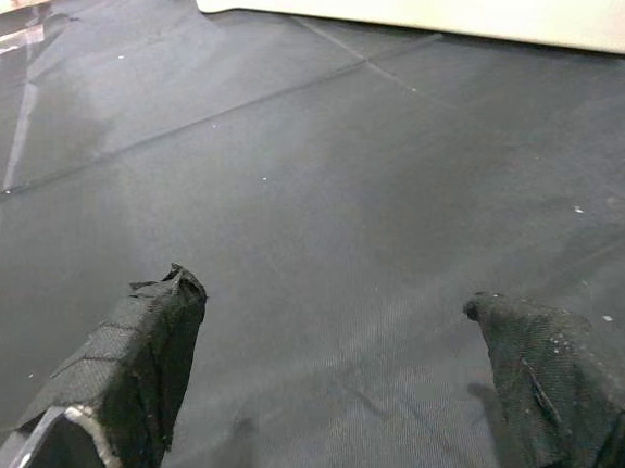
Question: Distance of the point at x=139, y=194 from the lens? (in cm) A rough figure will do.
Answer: Roughly 25 cm.

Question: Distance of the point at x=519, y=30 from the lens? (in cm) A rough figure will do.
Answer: Roughly 28 cm.

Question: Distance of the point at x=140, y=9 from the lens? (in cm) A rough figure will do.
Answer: Roughly 52 cm.

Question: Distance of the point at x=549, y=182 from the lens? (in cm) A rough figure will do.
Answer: Roughly 19 cm.

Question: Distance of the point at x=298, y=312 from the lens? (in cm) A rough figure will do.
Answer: Roughly 17 cm.

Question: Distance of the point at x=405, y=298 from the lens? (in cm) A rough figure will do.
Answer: Roughly 17 cm.

